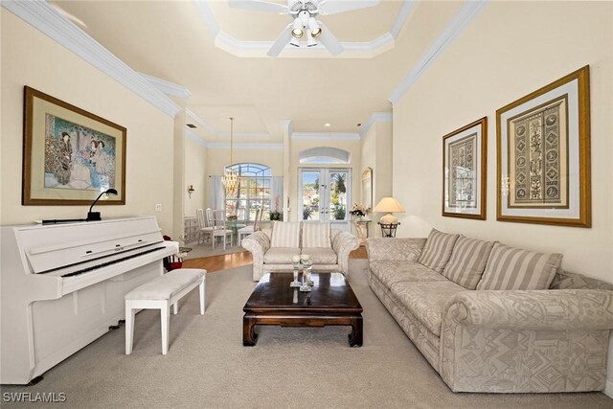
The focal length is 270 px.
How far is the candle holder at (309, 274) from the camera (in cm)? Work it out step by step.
Edge pixels: (308, 258), (310, 286)
Physical size: about 28.8 cm
Apparent size = sqrt((310 - 308)^2 + (286 - 258)^2) = 28 px
Depth = focal length * physical size / apparent size = 270 * 28.8 / 28 = 277.7 cm
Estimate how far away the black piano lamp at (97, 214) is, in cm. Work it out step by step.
Edge pixels: (111, 188), (90, 221)
Physical size: about 38.1 cm
Apparent size = sqrt((111 - 90)^2 + (221 - 188)^2) = 39 px
Depth = focal length * physical size / apparent size = 270 * 38.1 / 39 = 263.8 cm
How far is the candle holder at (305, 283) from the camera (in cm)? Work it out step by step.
Edge pixels: (307, 272), (304, 292)
Physical size: about 19.2 cm
Apparent size = sqrt((307 - 304)^2 + (292 - 272)^2) = 20 px
Depth = focal length * physical size / apparent size = 270 * 19.2 / 20 = 259.2 cm
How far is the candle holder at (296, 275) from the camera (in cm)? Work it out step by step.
Edge pixels: (298, 263), (295, 287)
Physical size: about 24.7 cm
Apparent size = sqrt((298 - 295)^2 + (287 - 263)^2) = 24 px
Depth = focal length * physical size / apparent size = 270 * 24.7 / 24 = 277.9 cm
